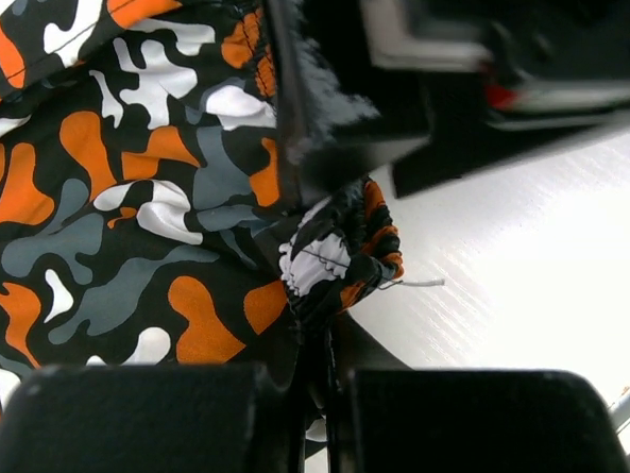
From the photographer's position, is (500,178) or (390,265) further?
(500,178)

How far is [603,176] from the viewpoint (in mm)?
156

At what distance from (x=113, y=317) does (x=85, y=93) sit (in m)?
0.095

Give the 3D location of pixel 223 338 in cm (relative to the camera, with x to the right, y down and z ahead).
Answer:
(-3.5, 3.9, 15.4)

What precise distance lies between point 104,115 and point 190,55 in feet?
0.170

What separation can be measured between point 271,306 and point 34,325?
0.116 metres

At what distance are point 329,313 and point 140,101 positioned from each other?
0.121m

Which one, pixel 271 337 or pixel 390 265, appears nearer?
pixel 271 337

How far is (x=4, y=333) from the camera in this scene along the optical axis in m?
0.186

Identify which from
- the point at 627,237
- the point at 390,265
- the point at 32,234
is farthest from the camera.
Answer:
the point at 32,234

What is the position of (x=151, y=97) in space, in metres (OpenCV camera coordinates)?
(-0.066, -0.056, 0.165)

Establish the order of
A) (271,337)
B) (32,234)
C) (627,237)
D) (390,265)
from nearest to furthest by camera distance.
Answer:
(271,337) < (390,265) < (627,237) < (32,234)

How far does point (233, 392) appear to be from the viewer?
3.2 centimetres

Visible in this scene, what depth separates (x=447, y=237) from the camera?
0.171 metres

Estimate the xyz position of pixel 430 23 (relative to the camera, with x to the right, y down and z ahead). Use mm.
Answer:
(14, -26, 50)

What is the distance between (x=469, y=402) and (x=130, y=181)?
0.580ft

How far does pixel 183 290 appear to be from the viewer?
16.0 cm

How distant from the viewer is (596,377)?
0.154m

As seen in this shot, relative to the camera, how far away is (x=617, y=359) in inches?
5.97

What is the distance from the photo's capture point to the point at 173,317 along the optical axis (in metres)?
0.159

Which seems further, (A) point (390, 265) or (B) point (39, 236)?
(B) point (39, 236)

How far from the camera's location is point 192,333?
0.516ft
